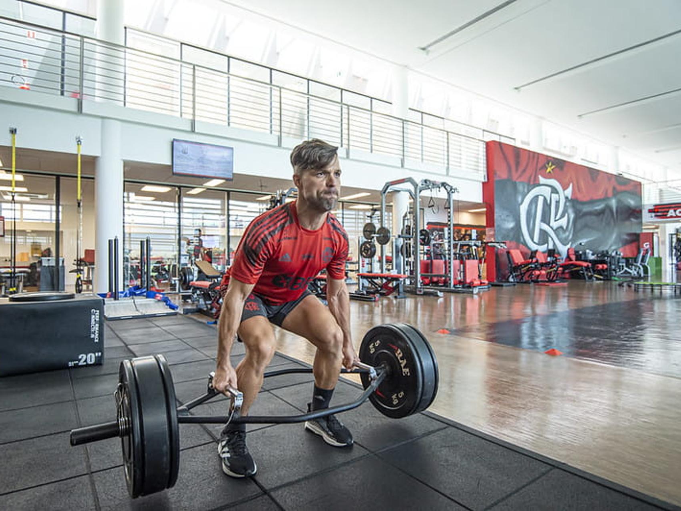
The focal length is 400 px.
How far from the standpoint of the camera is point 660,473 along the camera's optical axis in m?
1.27

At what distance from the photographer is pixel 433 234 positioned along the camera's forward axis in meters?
10.3

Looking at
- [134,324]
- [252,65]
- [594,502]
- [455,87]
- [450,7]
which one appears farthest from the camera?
[455,87]

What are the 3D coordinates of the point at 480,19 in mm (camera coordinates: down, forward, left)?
(-4116, 7070, -2445)

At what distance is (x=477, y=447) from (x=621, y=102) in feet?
41.9

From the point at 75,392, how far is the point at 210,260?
503 centimetres

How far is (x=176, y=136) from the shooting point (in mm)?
5699

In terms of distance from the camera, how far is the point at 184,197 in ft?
25.0

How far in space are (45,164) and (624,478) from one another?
7050 mm

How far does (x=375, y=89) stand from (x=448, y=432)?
32.8ft

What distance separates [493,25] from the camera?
7298 millimetres

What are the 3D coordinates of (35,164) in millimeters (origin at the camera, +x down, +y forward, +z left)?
(-1318, 5697, 4419)

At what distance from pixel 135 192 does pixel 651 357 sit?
760 centimetres

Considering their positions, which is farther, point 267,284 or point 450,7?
point 450,7

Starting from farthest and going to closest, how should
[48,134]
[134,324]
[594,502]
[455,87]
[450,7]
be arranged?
[455,87] → [450,7] → [48,134] → [134,324] → [594,502]

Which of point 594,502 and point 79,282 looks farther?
point 79,282

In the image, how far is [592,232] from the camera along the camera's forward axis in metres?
12.9

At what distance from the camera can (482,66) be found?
891 centimetres

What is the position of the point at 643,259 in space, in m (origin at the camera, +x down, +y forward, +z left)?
(0.10, 10.93, -8.07)

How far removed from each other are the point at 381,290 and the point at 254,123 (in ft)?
18.4

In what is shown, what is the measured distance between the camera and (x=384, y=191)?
678cm

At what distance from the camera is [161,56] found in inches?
216

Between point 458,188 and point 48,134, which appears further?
point 458,188
